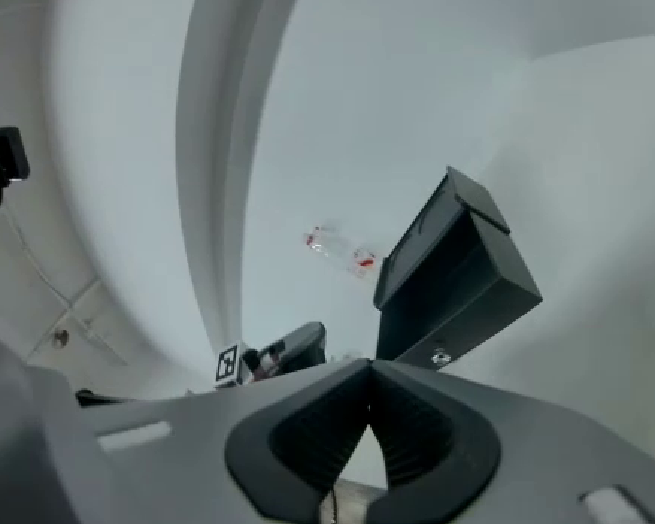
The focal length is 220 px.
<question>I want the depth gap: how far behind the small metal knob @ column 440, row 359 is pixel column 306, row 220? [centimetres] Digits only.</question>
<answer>50.4</answer>
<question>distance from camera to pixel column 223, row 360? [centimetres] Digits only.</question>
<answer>34.1</answer>
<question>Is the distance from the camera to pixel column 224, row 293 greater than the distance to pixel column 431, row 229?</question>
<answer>Yep</answer>
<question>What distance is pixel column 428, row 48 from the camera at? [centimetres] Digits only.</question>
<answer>33.3</answer>
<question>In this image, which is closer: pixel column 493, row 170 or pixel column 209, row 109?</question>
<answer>pixel column 493, row 170</answer>
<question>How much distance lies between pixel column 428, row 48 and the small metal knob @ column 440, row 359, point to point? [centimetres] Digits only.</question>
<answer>58.3</answer>
